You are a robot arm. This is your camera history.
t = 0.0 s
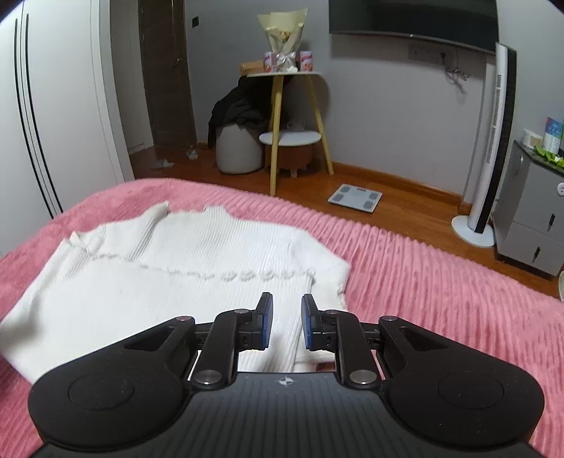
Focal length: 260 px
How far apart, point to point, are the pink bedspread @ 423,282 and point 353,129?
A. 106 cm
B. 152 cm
B
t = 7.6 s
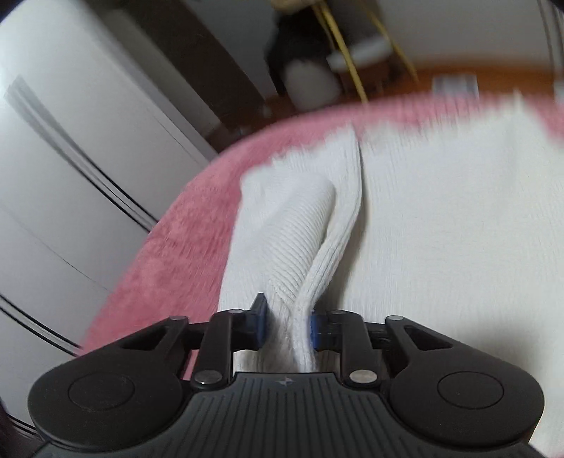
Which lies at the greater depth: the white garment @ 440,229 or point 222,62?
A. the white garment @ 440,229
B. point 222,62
B
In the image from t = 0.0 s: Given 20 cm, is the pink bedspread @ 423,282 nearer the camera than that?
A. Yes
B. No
B
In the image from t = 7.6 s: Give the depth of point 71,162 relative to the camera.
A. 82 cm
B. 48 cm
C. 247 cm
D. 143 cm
A
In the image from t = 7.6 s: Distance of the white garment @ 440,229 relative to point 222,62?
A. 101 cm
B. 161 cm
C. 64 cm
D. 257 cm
D
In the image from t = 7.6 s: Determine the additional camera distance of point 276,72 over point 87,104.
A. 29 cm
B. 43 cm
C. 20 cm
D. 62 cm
D
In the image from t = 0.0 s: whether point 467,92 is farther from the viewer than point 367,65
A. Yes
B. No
B
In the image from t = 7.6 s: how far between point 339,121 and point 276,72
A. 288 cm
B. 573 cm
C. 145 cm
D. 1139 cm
C
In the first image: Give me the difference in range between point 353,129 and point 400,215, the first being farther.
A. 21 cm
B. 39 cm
A
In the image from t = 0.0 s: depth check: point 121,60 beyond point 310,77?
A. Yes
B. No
A
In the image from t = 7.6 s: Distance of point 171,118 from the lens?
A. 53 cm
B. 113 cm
B
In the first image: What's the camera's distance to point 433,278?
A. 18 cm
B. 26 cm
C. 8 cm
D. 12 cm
B
